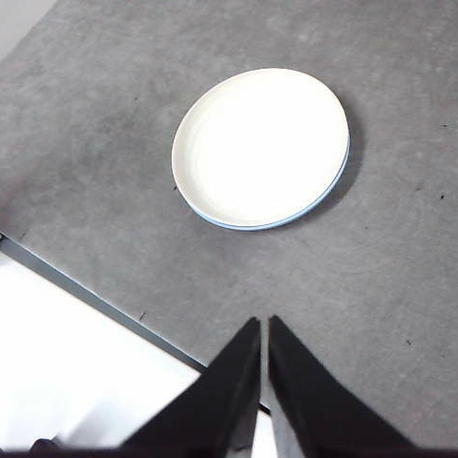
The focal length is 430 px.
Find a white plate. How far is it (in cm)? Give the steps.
Position in the image: (260, 148)
Endpoints: (180, 189), (342, 108)
Size in pixels = √((342 − 180)² + (189 − 108)²) = 181 px
Real size ≈ 20.0 cm
Distance = focal length × real size / size in pixels = 430 × 20.0 / 181 = 47.5 cm
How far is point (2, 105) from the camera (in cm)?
68.9
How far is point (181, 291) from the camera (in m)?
0.46
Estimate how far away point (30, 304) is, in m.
0.50
